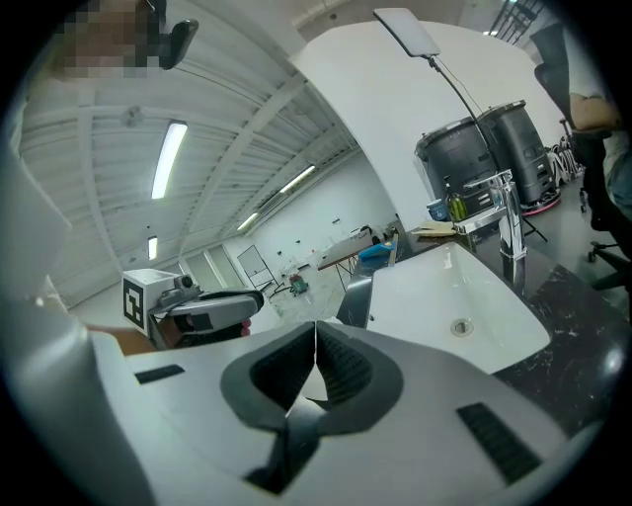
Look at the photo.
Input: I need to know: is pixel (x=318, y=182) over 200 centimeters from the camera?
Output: yes
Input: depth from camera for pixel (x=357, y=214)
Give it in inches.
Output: 167.1
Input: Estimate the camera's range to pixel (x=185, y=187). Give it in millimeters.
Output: 1986
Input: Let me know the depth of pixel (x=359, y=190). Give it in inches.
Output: 161.1
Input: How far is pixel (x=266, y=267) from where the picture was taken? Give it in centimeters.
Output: 451.2
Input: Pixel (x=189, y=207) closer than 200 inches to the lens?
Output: yes
